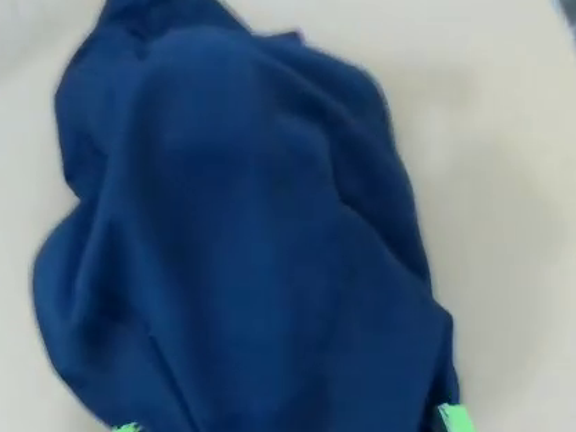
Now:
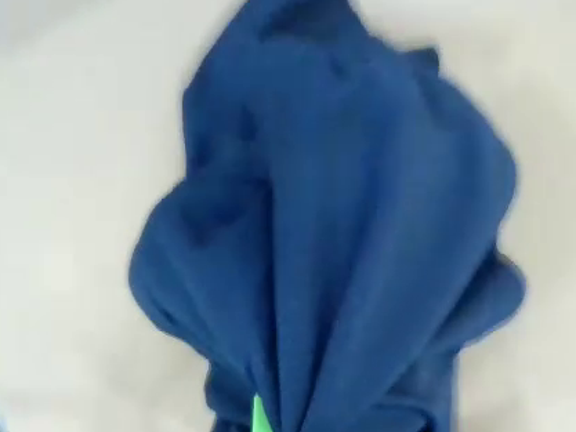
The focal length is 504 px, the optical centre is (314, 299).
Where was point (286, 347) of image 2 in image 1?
moved
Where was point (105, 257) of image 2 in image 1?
out of view
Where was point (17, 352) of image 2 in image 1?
out of view
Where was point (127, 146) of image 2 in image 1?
out of view
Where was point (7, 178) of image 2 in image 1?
out of view
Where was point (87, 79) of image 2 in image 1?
out of view
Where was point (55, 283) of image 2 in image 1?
out of view
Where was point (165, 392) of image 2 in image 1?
out of view
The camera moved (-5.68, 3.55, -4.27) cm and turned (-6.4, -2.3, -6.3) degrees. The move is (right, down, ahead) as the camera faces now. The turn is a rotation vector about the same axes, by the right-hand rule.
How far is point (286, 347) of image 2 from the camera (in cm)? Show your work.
In image 1: it moved, so can't triangulate
Depth by eye ≈ 12.4 cm
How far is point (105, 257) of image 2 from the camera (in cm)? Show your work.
In image 1: out of view, so can't triangulate
Depth by eye ≈ 34.0 cm
